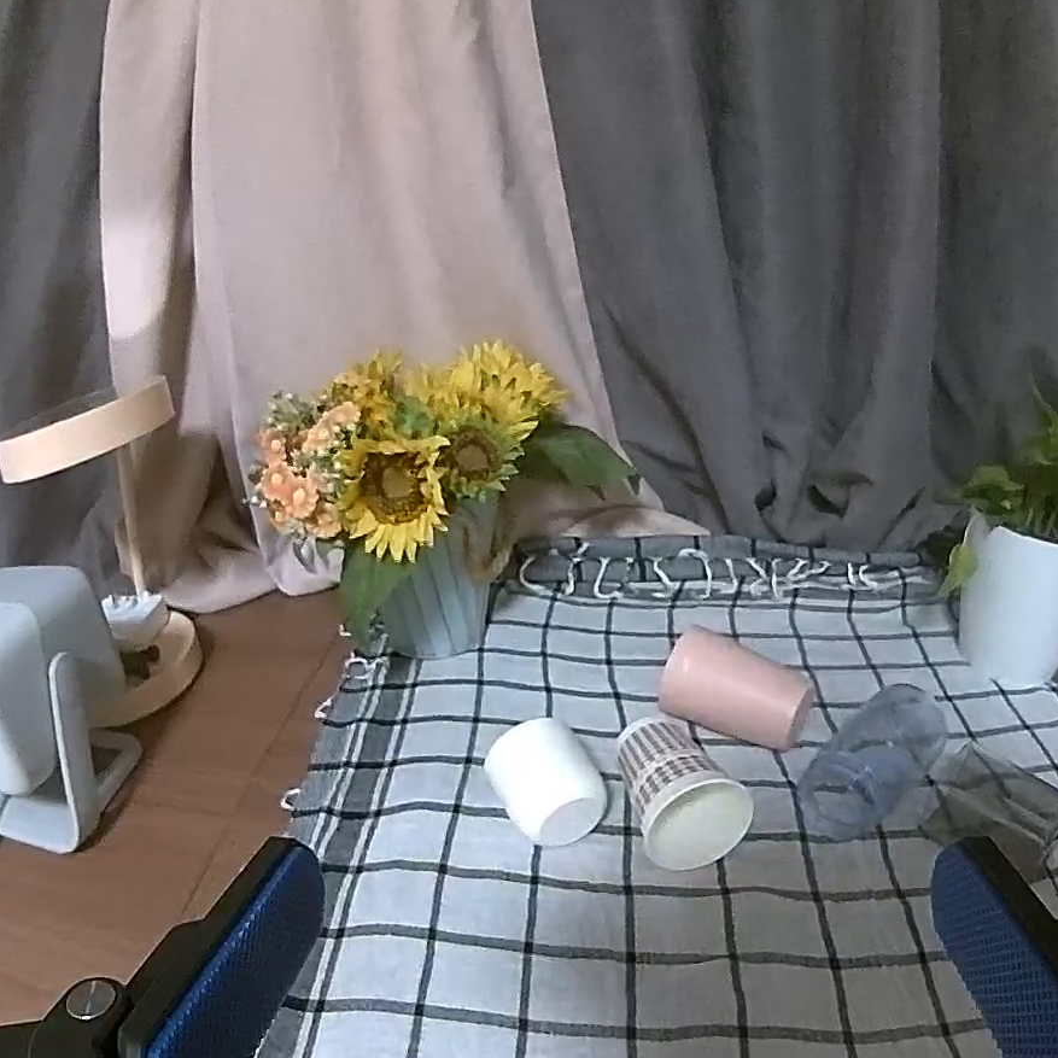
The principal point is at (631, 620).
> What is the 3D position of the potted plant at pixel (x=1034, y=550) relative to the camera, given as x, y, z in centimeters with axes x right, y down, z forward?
(34.5, -7.0, 55.9)
